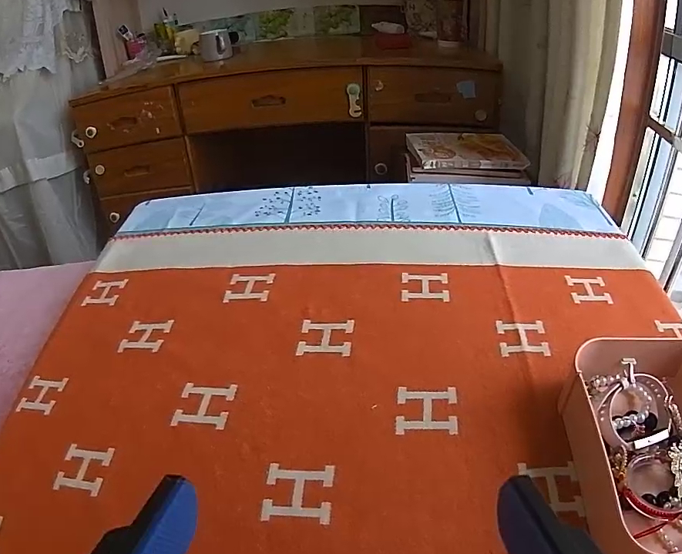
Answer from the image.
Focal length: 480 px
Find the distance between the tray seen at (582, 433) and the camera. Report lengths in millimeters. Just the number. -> 283
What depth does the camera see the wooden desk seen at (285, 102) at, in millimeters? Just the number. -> 1183
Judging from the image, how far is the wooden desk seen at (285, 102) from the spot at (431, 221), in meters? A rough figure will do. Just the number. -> 0.78
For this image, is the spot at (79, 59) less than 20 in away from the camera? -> no
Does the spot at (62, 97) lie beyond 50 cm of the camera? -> yes
